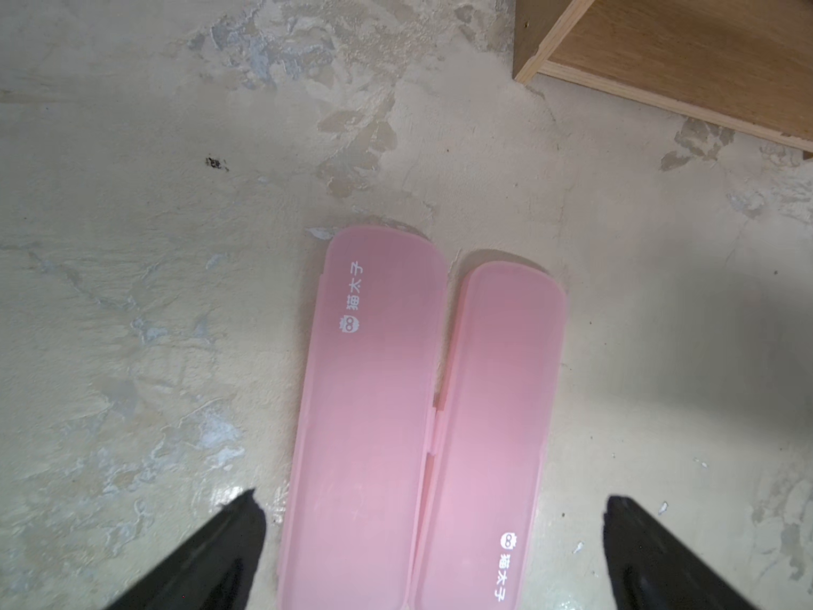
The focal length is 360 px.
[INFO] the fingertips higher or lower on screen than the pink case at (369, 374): Lower
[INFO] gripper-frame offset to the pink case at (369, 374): Left 4 cm / down 3 cm / forward 11 cm
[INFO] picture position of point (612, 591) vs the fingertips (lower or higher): Lower
